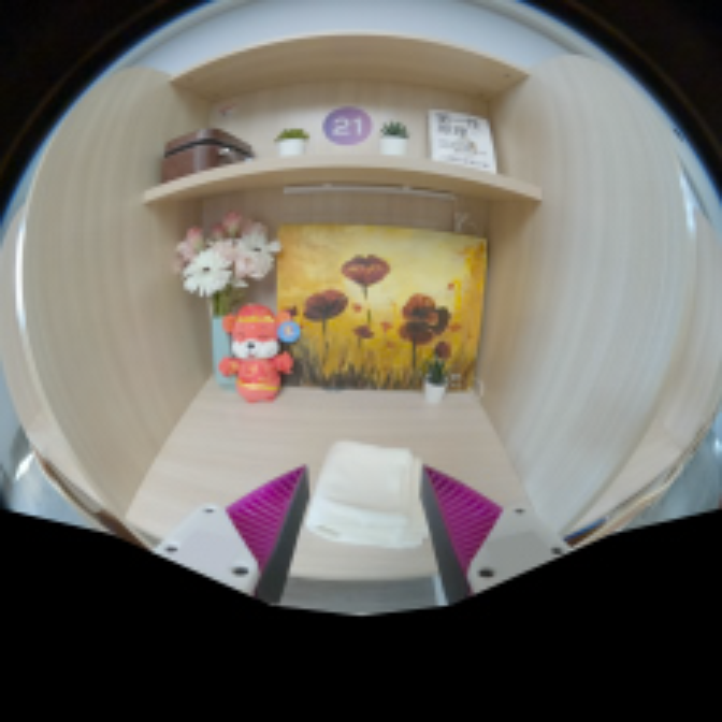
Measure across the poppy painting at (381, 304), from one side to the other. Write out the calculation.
True size ≈ 38.4 cm
Opposite edges: (381, 227), (381, 388)
Apparent size = 388 - 227 = 161 px
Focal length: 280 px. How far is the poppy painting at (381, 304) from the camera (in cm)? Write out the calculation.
Distance from the camera = focal length · true size / apparent size = 280 · 38.4 / 161 = 66.8 cm
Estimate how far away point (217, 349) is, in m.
0.61
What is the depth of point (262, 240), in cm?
56.8
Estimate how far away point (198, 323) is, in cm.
64.6
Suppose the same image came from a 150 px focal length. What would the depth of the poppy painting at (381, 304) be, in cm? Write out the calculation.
Distance from the camera = focal length · true size / apparent size = 150 · 38.4 / 161 = 35.8 cm
